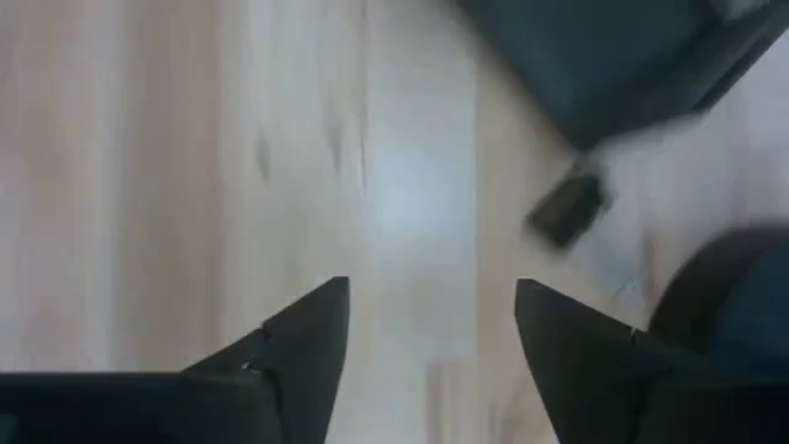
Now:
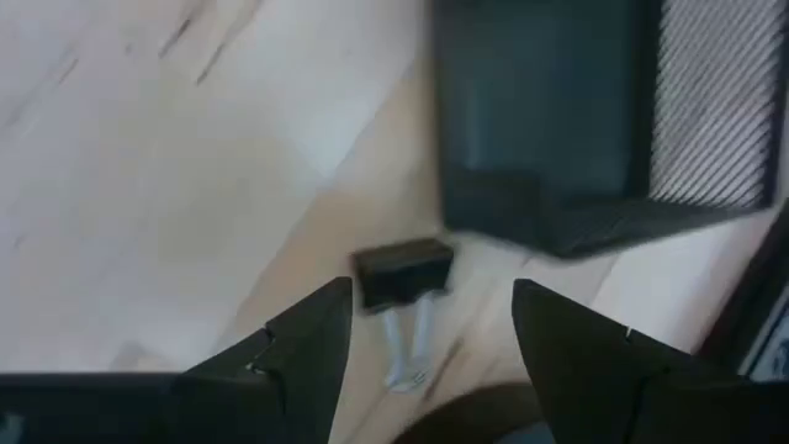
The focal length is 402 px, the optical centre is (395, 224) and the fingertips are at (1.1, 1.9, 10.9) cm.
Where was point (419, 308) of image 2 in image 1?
[602, 223]
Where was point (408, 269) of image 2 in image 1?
[576, 201]
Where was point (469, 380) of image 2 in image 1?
[678, 256]
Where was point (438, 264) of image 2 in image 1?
[591, 189]
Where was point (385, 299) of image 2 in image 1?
[573, 232]
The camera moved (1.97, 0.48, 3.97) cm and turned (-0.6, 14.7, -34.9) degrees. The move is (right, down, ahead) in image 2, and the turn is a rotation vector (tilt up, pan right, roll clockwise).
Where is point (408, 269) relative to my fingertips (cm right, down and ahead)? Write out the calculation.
Match in image 1: (576, 201)
Lens distortion: small
Without the rotation = (576, 201) rotated by (0.6, -14.7, 34.9) degrees = (452, 269)
Shift in x = 452 - 408 = 44 px
Pixels from centre = 452 - 395 = 57 px
Depth = (focal length · move right - pixels from centre · move ahead) / shift = (402 · 1.97 - 57 · 3.97) / 44 = (791.94 - 226.29) / 44 = 565.65 / 44 = 12.9 cm
Right of the camera = (x - centre x) · depth / focal length = (408 - 395) · 12.9 / 402 = 0.4 cm
Down from the camera = (y - centre y) · depth / focal length = (269 - 224) · 12.9 / 402 = 1.4 cm
Offset = (right, down, depth) - fingertips = (0.4, 1.4, 12.9) - (1.1, 1.9, 10.9) = (-0.7, -0.5, 2.0) cm
Between the fingers? no
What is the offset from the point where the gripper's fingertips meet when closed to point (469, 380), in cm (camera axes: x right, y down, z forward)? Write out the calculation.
Match in image 1: (678, 256)
Lens distortion: small, but there's too little parallax to triangulate reliably
Estimated depth ≈ 16.2 cm
Right of the camera = (x - centre x) · depth / focal length = (469 - 395) · 16.2 / 402 = 3.0 cm
Down from the camera = (y - centre y) · depth / focal length = (380 - 224) · 16.2 / 402 = 6.3 cm
Offset = (right, down, depth) - fingertips = (3.0, 6.3, 16.2) - (1.1, 1.9, 10.9) = (1.9, 4.4, 5.3) cm
Between the fingers? no
